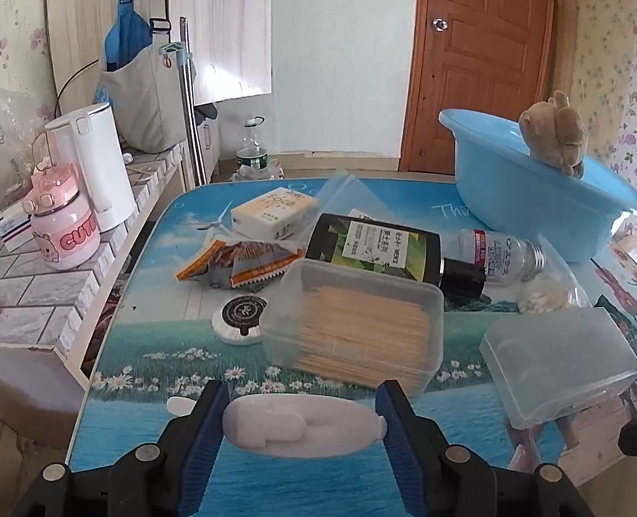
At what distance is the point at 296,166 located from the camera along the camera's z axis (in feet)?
5.778

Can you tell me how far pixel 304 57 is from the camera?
4.704 feet

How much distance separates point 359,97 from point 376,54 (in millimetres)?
257

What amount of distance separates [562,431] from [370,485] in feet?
0.394

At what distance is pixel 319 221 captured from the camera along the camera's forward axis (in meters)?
0.239

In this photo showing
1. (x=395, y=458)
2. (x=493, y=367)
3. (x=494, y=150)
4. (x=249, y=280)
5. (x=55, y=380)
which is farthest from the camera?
(x=55, y=380)

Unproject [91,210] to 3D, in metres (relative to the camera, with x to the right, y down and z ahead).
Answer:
(-0.360, -0.090, 0.449)

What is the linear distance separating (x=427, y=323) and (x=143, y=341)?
170 millimetres

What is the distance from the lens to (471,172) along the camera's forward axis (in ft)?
0.980

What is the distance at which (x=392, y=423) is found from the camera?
93mm

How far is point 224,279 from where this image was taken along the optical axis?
21.5cm

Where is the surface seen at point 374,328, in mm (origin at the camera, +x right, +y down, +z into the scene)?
(32, 38, 183)

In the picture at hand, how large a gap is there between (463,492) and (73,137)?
1.801 feet

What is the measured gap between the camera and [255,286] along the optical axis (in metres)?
0.218

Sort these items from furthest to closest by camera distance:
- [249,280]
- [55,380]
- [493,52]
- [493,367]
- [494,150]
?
[493,52] → [55,380] → [494,150] → [249,280] → [493,367]

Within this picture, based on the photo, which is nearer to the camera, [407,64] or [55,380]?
[55,380]

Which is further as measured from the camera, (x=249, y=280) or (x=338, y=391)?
(x=249, y=280)

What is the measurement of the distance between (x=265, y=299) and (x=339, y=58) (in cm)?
161.3

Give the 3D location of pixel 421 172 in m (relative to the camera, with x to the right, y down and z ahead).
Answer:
(0.604, -0.515, 1.872)

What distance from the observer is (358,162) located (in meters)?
1.795

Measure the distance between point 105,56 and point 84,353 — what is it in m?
0.709

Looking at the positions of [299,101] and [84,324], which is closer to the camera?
[84,324]

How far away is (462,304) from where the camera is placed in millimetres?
220
